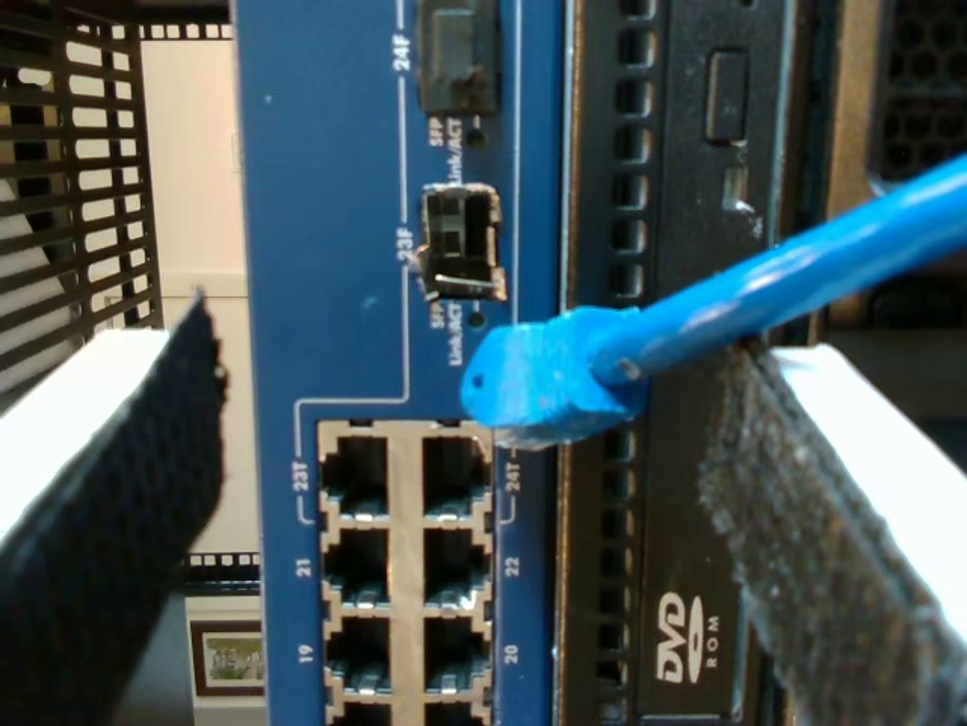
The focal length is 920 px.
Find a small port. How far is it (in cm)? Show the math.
Location: (357, 651)
Edge pixels: (358, 619), (358, 694)
Apparent size = 694 - 619 = 75 px
True size ~ 1.1 cm
Distance from the camera = focal length * true size / apparent size = 920 * 1.1 / 75 = 13.5 cm
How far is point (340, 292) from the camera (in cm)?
13.0
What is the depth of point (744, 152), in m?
0.118
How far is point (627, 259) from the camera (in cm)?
12.1
